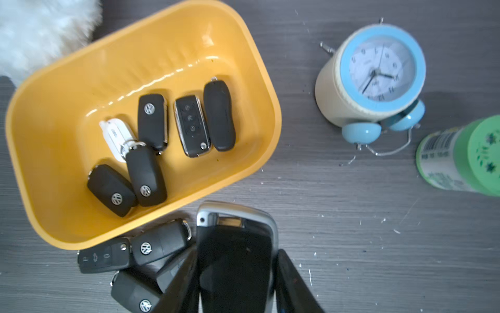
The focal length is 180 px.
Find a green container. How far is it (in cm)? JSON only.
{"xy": [441, 150], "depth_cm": 17.4}
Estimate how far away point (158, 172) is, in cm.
20.0
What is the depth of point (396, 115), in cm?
17.2
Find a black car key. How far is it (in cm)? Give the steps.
Location: (108, 185)
Edges: (91, 171), (132, 206)
Size in pixels = sqrt((132 - 91)^2 + (206 - 171)^2) = 54 px
Actual size ≈ 6.3 cm
Distance from the camera = focal length * actual size / size in pixels = 180 * 6.3 / 54 = 21.0 cm
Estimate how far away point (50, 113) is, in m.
0.181
